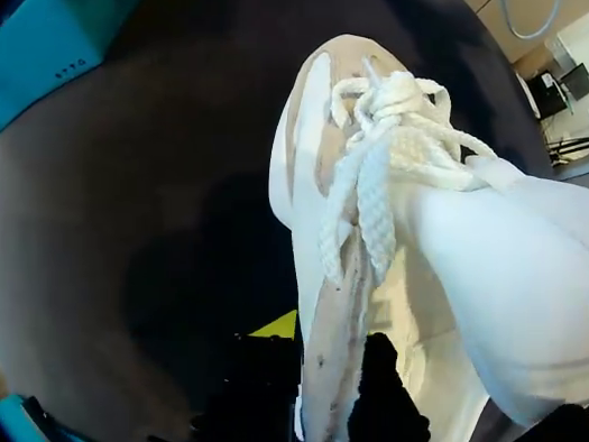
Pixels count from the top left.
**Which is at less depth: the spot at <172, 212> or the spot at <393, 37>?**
In this photo, of the spot at <172, 212> and the spot at <393, 37>, the one closer to the camera is the spot at <172, 212>.

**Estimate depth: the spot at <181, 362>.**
Seen from the camera, the spot at <181, 362> lies at a depth of 5.0in.

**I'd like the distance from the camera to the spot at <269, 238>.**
Looking through the camera, the spot at <269, 238> is about 5.7in away.

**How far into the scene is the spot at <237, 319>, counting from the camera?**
The spot at <237, 319> has a depth from the camera of 5.4in.

